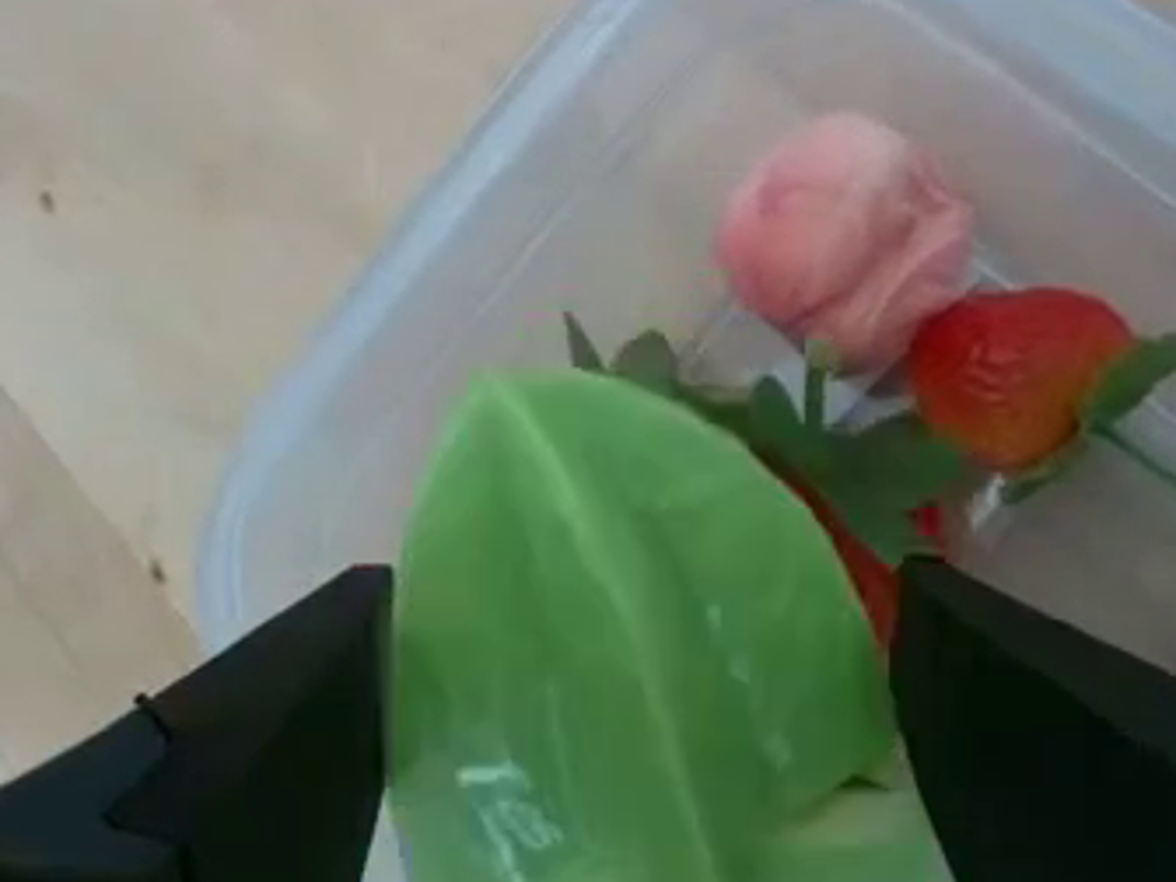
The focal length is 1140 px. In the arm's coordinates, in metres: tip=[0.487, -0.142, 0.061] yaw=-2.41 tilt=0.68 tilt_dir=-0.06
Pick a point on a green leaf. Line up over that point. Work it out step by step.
Green leaf: pixel (638, 670)
Spot straight below the gripper: (636, 608)
Offset right in the picture ~ 0.007 m
Offset up in the picture ~ -0.004 m
Picture right, in the arm's axes = (cos(yaw), sin(yaw)) = (cos(-2.41), sin(-2.41)) = (-0.744, -0.668)
Picture up, in the arm's axes = (-sin(yaw), cos(yaw)) = (0.668, -0.744)
Move = offset right * picture right + offset up * picture up = 0.007 * (-0.744, -0.668) + (-0.004) * (0.668, -0.744) = (-0.008, -0.002) m
New position = tip + move = (0.487, -0.142) + (-0.008, -0.002) = (0.479, -0.144) m
Distance to move = sqrt((-0.008)**2 + (-0.002)**2) = 0.008 m
Already lined up (within 0.02 m)? 0.008 < 0.02, so yes
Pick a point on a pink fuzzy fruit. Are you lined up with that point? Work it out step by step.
Pink fuzzy fruit: pixel (848, 229)
Spot straight below the gripper: (636, 608)
Offset right in the picture ~ 0.011 m
Offset up in the picture ~ 0.045 m
Picture right, in the arm's axes = (cos(yaw), sin(yaw)) = (cos(-2.41), sin(-2.41)) = (-0.744, -0.668)
Picture up, in the arm's axes = (-sin(yaw), cos(yaw)) = (0.668, -0.744)
Move = offset right * picture right + offset up * picture up = 0.011 * (-0.744, -0.668) + 0.045 * (0.668, -0.744) = (0.022, -0.041) m
New position = tip + move = (0.487, -0.142) + (0.022, -0.041) = (0.509, -0.183) m
Distance to move = sqrt(0.022**2 + (-0.041)**2) = 0.047 m
Lined up (within 0.02 m)? 0.047 >= 0.02, so no
